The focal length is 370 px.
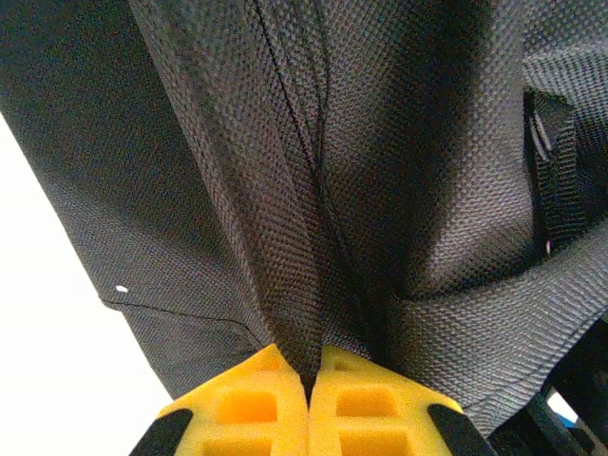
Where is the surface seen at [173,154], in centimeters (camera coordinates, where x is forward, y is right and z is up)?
(11.1, -3.9, 2.2)

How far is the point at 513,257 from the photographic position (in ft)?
0.28

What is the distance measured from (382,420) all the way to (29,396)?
0.17 meters

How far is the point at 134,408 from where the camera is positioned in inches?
7.80

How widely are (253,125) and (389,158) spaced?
0.123 ft

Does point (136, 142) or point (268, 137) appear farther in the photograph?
point (136, 142)

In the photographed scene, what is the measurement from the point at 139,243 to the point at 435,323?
0.10 metres

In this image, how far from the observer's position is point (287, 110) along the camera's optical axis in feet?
0.28

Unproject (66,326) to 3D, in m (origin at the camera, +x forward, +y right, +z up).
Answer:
(0.159, -0.102, -0.042)

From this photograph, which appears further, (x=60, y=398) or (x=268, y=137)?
(x=60, y=398)

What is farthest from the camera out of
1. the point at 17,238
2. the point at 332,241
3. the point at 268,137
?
the point at 17,238

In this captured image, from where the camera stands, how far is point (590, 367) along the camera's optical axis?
0.11m

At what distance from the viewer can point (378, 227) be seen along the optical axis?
0.10m

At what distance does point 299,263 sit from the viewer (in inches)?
3.17

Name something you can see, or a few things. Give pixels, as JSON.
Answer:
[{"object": "black woven fabric", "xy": [408, 171]}]

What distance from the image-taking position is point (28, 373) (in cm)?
15.6

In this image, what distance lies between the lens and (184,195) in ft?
0.38

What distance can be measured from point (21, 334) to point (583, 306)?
0.626ft
